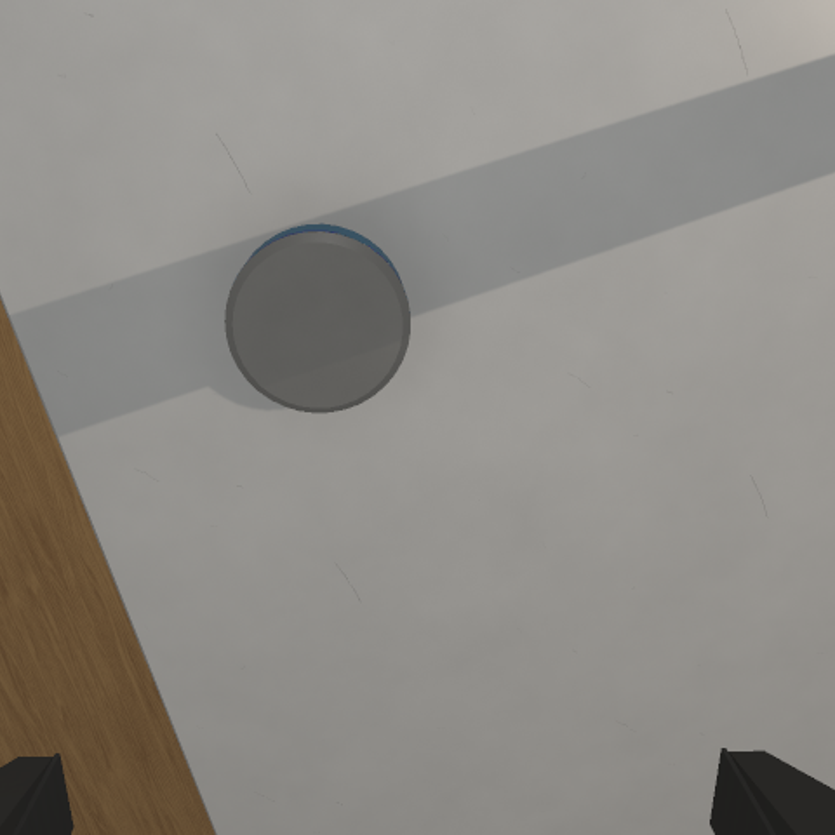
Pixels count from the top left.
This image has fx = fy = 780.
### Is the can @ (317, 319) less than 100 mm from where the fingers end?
No.

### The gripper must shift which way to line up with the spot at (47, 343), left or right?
Left.

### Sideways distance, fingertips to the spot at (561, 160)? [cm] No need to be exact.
8 cm to the right.

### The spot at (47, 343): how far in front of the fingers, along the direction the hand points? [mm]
Approximately 297 mm.

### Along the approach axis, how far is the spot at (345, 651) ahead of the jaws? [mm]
Approximately 309 mm.

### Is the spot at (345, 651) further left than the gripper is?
Yes.

